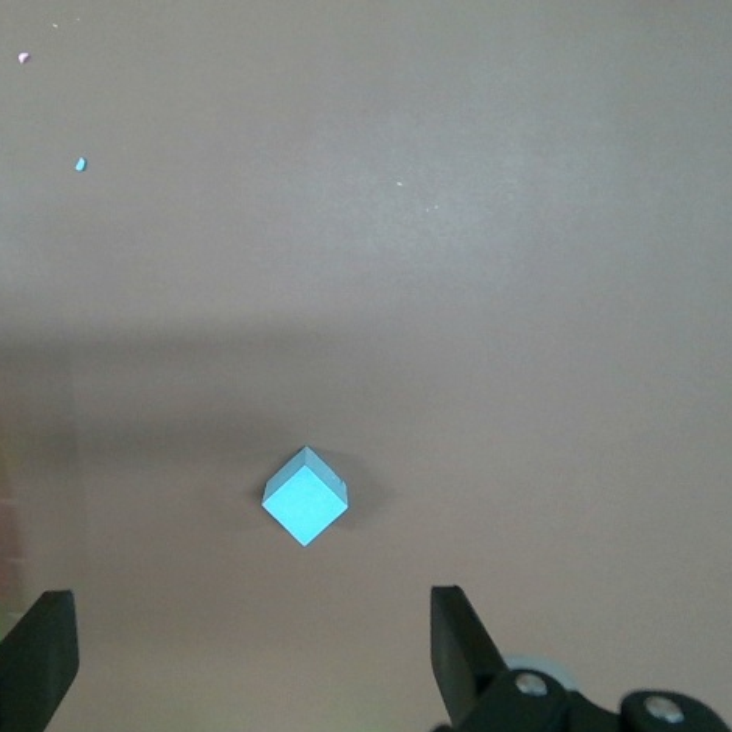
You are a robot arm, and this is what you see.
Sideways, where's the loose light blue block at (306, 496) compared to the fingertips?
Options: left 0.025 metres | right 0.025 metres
right 0.025 metres
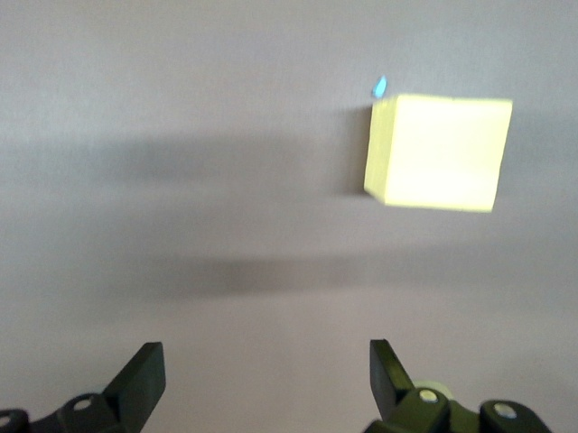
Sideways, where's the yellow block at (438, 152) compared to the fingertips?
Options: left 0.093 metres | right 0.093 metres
right 0.093 metres
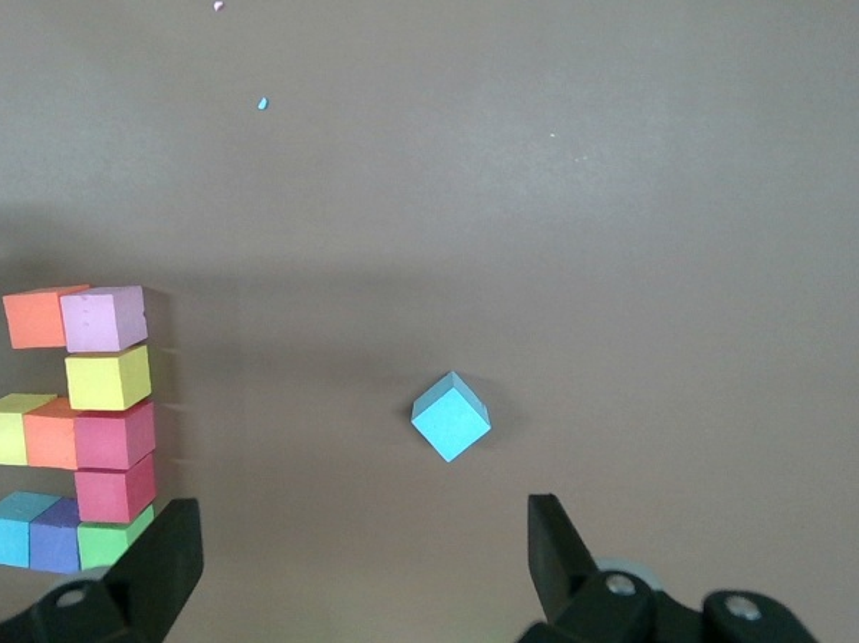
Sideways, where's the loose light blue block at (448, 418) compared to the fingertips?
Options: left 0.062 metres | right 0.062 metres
right 0.062 metres
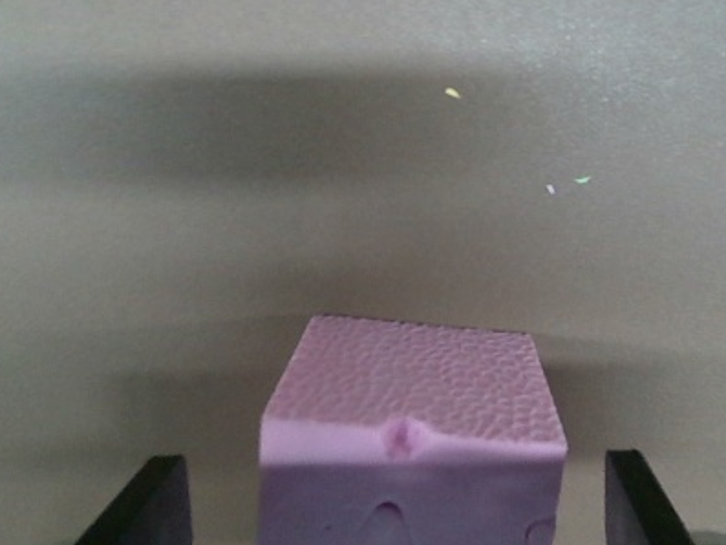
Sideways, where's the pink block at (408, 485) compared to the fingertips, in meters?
right 0.003 metres
